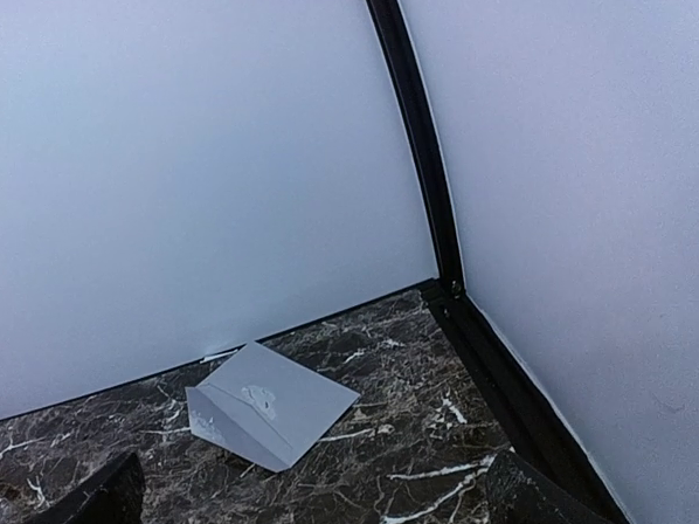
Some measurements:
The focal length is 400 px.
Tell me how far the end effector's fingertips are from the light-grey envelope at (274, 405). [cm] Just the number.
37.8
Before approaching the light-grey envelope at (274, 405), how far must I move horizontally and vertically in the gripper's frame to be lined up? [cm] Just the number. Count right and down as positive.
(-4.9, 24.6)
